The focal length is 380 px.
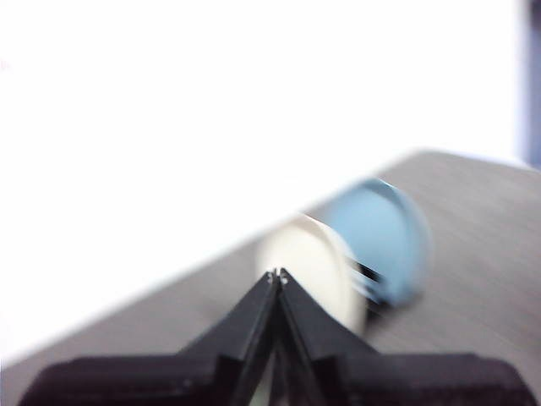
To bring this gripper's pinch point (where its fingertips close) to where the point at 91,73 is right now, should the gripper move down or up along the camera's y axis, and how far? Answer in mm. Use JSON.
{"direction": "up", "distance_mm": 249}

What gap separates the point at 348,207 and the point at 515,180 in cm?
46.5

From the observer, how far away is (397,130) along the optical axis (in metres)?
1.177

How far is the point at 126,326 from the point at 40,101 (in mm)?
417

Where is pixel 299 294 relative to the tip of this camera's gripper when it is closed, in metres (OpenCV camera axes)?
(0.007, -0.001, -0.024)

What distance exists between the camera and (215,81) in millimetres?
792

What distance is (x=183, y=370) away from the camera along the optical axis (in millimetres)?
55

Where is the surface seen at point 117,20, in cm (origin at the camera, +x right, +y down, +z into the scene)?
(-27.0, -31.0, 65.3)

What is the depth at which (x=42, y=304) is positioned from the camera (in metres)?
0.708

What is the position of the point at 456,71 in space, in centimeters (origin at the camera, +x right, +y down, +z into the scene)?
(56.7, -41.6, 121.5)

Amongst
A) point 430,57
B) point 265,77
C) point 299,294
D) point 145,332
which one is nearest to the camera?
point 299,294

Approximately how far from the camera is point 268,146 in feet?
3.041

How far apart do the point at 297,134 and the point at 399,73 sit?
378mm

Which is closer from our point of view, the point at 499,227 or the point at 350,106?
the point at 499,227

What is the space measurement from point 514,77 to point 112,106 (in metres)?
1.316

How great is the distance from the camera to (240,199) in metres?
0.929

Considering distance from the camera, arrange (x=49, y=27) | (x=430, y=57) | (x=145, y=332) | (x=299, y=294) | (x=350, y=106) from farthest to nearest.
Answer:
(x=430, y=57)
(x=350, y=106)
(x=145, y=332)
(x=49, y=27)
(x=299, y=294)

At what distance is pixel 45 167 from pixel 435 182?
0.839m

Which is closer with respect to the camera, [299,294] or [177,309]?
[299,294]

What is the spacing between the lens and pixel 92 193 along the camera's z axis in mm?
712

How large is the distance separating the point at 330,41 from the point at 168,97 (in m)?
0.426

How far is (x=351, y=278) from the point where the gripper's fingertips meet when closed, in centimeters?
39.4

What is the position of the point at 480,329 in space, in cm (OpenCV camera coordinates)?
(29.4, 18.1, 55.6)

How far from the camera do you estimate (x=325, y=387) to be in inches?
2.53

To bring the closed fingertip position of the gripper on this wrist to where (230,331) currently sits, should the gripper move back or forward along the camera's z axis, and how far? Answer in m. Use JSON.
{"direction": "back", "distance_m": 0.044}

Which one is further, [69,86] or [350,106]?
[350,106]

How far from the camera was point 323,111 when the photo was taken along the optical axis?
989mm
